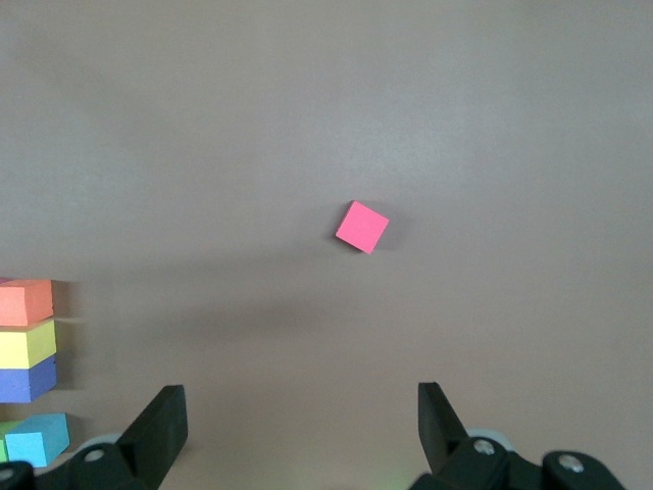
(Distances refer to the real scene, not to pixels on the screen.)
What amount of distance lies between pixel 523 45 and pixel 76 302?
33.20 inches

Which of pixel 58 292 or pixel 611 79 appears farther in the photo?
pixel 58 292

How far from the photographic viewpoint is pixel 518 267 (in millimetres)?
655

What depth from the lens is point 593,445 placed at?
69.5cm

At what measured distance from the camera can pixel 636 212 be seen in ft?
2.10

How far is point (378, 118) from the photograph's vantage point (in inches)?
24.60

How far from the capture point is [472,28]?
605mm

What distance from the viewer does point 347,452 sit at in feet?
2.31

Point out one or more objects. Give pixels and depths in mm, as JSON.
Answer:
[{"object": "red block", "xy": [24, 304], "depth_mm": 609}]

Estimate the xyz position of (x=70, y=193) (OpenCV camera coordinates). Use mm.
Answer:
(-425, -88, 644)

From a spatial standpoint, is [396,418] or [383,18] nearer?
[383,18]

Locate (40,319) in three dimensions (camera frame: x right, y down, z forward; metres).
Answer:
(-0.473, 0.119, 0.641)

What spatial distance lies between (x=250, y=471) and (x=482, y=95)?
29.74 inches

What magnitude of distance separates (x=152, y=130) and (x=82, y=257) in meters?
0.25

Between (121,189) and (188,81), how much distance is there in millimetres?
206

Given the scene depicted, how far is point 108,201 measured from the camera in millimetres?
646

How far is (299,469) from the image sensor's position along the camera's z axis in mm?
708
